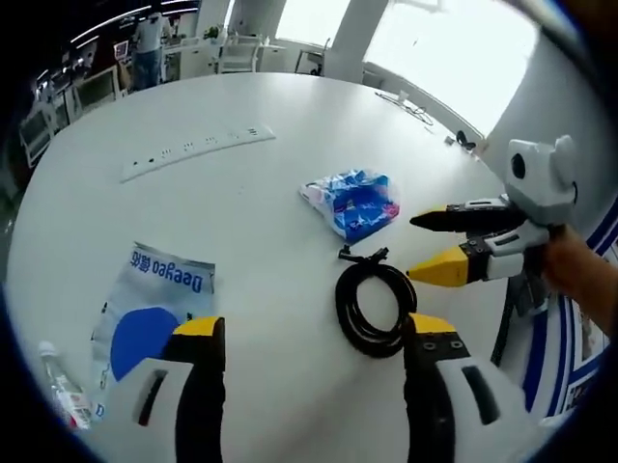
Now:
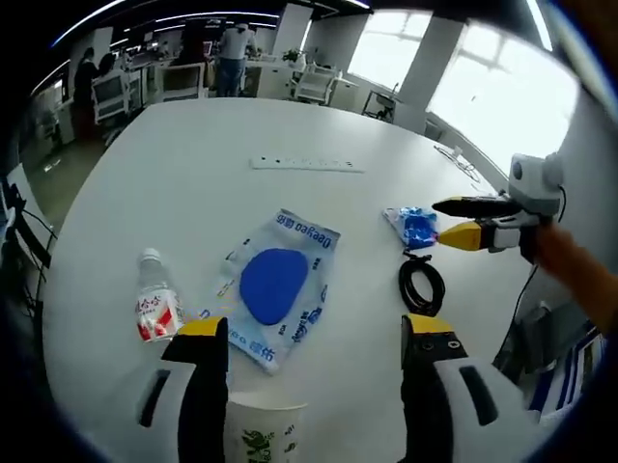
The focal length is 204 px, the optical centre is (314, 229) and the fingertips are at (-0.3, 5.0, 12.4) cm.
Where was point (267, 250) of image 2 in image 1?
[127, 314]
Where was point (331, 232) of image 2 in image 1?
[201, 266]
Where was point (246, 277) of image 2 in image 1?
[115, 356]
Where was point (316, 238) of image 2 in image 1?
[179, 281]
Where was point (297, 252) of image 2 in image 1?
[161, 309]
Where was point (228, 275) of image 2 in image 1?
[102, 358]
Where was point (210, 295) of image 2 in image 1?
[95, 388]
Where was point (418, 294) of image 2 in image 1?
[367, 322]
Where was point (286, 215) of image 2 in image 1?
[141, 251]
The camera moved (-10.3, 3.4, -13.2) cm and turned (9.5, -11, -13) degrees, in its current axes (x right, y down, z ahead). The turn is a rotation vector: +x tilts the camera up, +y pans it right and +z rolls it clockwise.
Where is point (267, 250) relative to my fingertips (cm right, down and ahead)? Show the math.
Same point in image 1: (127, 314)
Lens distortion: too large to triangulate
Depth ≈ 26.8 cm
Right of the camera = (x - centre x) * depth / focal length = (267 - 314) * 26.8 / 204 = -6.2 cm
Down from the camera = (y - centre y) * depth / focal length = (250 - 229) * 26.8 / 204 = 2.8 cm
Offset = (right, down, depth) - fingertips = (-6.2, 2.8, 26.8) - (-0.3, 5.0, 12.4) = (-5.9, -2.2, 14.4) cm
Would the fingertips close on that exact spot? no
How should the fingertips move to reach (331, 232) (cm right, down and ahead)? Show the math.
Same point in image 1: (201, 266)
Lens distortion: too large to triangulate
Depth ≈ 30.3 cm
Right of the camera = (x - centre x) * depth / focal length = (331 - 314) * 30.3 / 204 = 2.5 cm
Down from the camera = (y - centre y) * depth / focal length = (232 - 229) * 30.3 / 204 = 0.4 cm
Offset = (right, down, depth) - fingertips = (2.5, 0.4, 30.3) - (-0.3, 5.0, 12.4) = (2.8, -4.6, 17.9) cm
Would the fingertips close on that exact spot? no
